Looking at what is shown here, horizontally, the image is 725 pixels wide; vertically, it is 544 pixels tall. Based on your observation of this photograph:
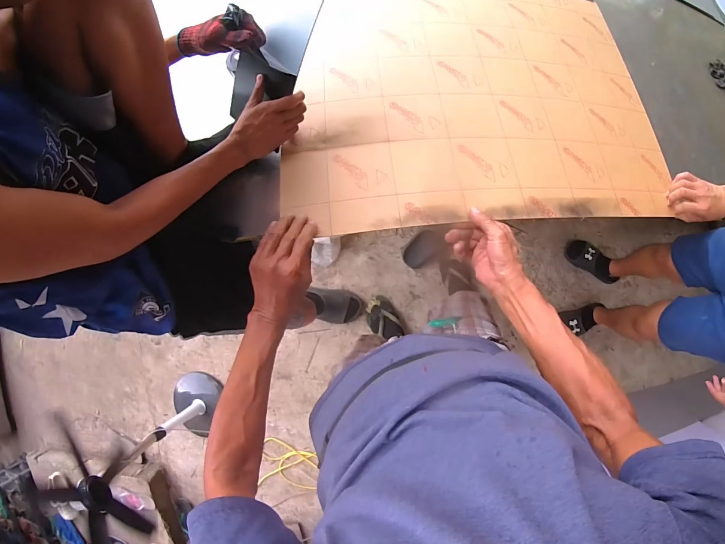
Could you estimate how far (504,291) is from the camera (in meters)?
0.482

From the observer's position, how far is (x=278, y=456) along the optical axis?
51.60 inches

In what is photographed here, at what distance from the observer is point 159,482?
4.099 feet

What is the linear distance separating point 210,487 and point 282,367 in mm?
1027

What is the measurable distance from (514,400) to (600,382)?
0.142 metres

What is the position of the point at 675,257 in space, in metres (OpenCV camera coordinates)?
(0.838, -0.063, 0.728)

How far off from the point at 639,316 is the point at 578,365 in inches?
30.38

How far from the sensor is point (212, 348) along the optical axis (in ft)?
4.478

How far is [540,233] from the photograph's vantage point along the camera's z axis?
1.325 m

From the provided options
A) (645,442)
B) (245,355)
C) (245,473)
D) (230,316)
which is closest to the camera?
(645,442)

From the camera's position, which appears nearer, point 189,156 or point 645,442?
point 645,442

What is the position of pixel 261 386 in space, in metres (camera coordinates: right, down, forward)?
(-0.136, 0.147, 0.455)

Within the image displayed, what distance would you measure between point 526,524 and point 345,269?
3.988ft

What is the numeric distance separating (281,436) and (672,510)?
137.9 centimetres

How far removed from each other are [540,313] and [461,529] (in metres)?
0.325

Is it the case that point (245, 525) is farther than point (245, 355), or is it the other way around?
point (245, 355)

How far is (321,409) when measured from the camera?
0.481 m

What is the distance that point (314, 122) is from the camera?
0.577 metres

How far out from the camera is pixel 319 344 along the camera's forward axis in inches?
53.54

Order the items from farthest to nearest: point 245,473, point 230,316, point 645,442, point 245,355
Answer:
point 230,316 → point 245,355 → point 245,473 → point 645,442

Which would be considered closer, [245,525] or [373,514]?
[373,514]

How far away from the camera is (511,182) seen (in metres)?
0.537

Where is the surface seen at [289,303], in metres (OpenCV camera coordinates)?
(-0.097, 0.040, 0.484)
